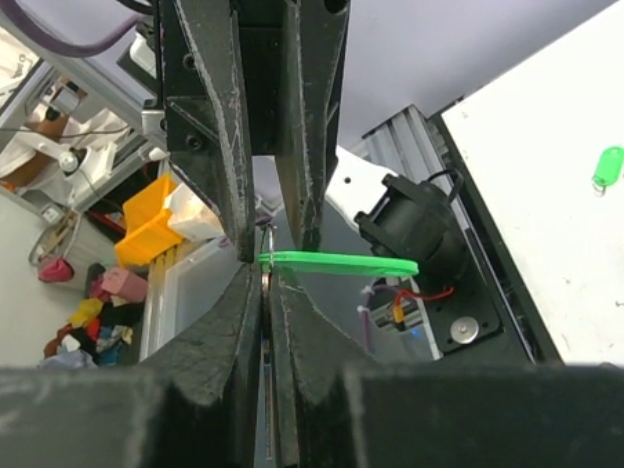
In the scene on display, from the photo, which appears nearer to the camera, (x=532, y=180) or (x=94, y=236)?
(x=532, y=180)

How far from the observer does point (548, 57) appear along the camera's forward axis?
2.312 feet

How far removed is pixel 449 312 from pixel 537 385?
0.582m

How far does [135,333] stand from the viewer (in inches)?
94.39

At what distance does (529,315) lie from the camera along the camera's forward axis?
1.819 ft

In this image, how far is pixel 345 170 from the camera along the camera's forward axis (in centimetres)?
54.4

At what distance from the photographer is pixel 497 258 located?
0.612 metres

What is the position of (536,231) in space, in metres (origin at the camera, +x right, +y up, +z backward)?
(0.238, 0.003, -0.594)

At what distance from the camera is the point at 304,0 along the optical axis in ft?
0.534

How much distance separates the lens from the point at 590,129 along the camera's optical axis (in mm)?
614

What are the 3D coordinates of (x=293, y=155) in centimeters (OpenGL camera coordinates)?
(-0.6, 2.4, -16.4)

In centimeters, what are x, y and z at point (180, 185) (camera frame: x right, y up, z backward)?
(-23.4, 8.6, -94.8)

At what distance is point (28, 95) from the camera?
32.71 inches

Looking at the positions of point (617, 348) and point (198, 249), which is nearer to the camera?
point (617, 348)

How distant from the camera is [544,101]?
2.208ft

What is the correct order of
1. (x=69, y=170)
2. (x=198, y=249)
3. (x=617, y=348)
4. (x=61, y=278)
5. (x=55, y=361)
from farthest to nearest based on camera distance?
(x=61, y=278), (x=55, y=361), (x=69, y=170), (x=198, y=249), (x=617, y=348)

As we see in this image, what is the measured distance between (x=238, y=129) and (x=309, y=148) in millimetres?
21

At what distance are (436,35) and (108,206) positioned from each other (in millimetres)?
1049

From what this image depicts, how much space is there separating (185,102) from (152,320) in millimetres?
833

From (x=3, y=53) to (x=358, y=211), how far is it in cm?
123.5

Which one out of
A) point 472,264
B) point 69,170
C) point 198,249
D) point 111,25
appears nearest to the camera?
point 472,264

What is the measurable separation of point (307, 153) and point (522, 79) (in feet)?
2.130

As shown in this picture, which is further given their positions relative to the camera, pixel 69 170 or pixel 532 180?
pixel 69 170
